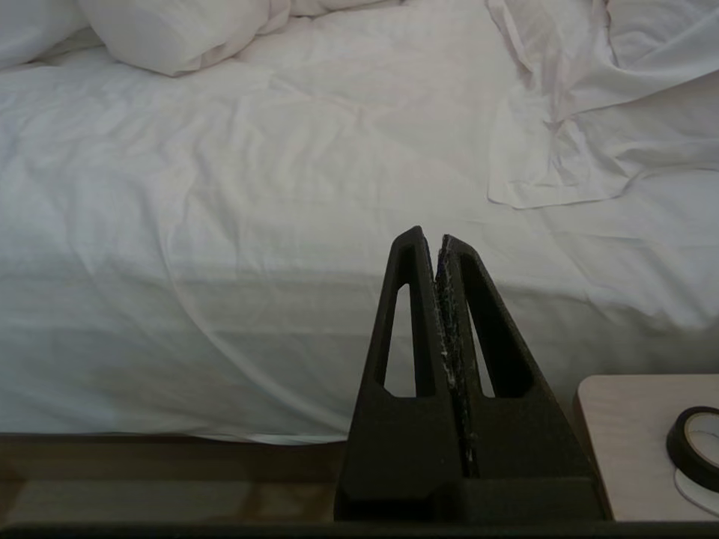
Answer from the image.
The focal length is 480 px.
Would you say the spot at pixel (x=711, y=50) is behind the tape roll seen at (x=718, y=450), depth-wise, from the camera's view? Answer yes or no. Yes
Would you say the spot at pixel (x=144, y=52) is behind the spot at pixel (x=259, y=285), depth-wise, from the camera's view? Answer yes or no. Yes
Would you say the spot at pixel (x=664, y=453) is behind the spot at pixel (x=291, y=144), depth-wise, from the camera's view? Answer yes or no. No
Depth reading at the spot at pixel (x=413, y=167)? Its depth is about 46.0 cm.
